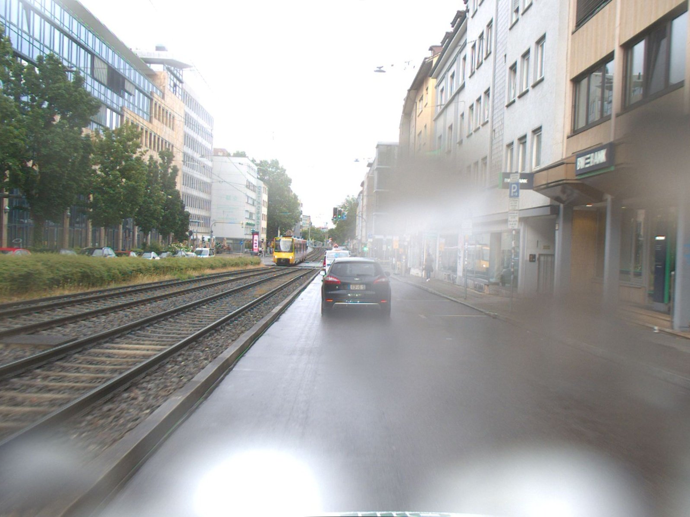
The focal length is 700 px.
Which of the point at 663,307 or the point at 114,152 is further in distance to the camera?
the point at 114,152

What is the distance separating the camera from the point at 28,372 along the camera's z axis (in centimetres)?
882

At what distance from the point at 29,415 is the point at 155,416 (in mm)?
1639

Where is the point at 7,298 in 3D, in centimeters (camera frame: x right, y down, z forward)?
(-842, 94, 1755)

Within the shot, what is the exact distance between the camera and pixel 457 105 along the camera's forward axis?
130 ft

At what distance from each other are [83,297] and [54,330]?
8.24m

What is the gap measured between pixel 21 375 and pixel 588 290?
16.2m

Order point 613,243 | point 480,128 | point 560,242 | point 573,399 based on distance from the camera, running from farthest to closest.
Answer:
point 480,128
point 560,242
point 613,243
point 573,399

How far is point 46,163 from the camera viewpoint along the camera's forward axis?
37764 mm

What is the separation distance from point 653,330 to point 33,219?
3523 cm

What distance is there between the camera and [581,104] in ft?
66.5

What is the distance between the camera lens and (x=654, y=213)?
1676 cm

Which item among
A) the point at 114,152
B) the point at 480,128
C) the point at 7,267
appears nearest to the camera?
the point at 7,267

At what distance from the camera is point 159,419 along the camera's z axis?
591 cm

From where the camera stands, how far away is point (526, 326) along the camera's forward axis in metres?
15.8

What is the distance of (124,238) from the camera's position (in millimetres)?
66758

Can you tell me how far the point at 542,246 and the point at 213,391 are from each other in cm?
1829

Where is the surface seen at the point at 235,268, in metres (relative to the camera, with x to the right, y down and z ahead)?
(-8.71, 0.75, 55.59)

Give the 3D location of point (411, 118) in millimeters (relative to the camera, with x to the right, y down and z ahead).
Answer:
(6877, -13809, 71862)

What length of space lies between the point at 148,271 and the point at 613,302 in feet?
69.1

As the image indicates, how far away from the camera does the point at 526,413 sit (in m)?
6.93

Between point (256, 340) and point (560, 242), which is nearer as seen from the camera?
point (256, 340)

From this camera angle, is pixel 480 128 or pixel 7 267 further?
pixel 480 128
